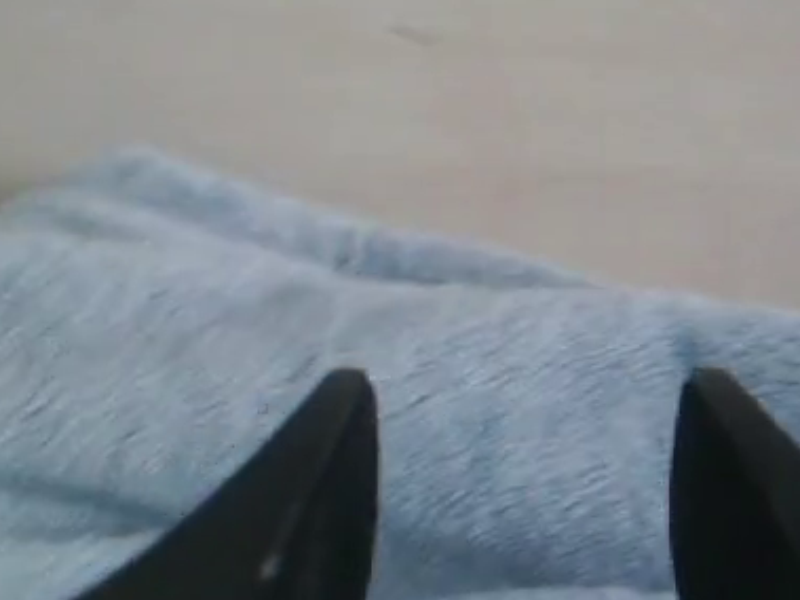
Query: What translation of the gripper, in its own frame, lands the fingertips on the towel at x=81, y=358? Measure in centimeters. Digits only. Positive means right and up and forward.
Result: (-10.6, -5.6, 11.6)
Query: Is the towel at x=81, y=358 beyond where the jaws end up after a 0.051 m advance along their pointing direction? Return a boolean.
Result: true
